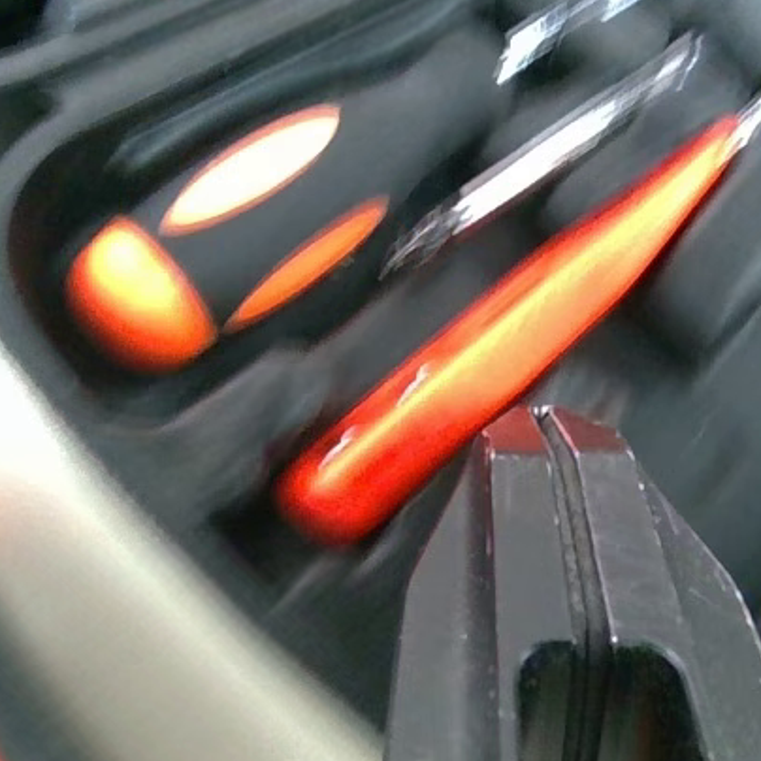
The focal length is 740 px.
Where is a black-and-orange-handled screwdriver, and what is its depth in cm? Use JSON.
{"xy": [349, 483], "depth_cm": 9.6}
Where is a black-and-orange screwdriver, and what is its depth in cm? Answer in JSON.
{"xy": [268, 223], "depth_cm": 10.6}
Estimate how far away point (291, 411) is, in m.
0.095
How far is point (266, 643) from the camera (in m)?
0.077
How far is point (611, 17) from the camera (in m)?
0.143
